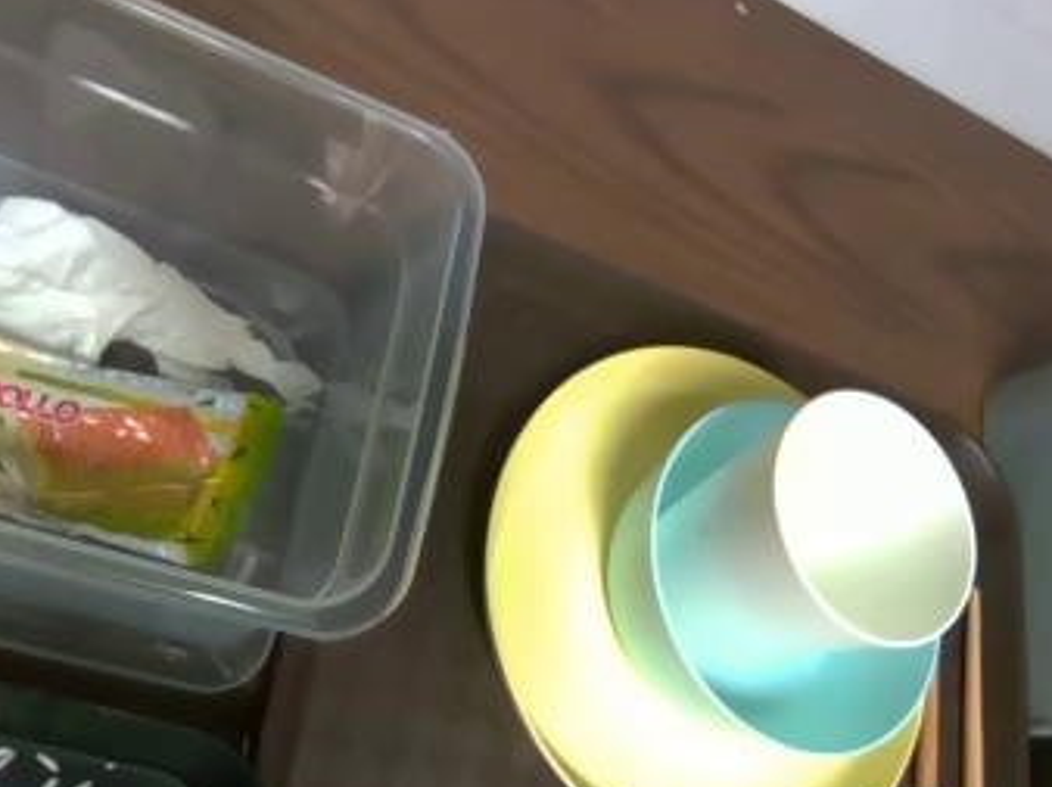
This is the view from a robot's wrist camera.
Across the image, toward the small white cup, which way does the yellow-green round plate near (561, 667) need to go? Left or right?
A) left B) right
B
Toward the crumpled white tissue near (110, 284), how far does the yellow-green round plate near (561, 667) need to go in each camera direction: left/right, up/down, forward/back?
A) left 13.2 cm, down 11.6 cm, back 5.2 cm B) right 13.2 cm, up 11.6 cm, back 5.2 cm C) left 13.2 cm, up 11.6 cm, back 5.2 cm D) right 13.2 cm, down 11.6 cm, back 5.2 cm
C
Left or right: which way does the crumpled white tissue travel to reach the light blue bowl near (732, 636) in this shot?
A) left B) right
B
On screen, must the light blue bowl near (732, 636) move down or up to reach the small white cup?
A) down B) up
B
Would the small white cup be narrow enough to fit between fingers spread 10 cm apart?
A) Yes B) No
A
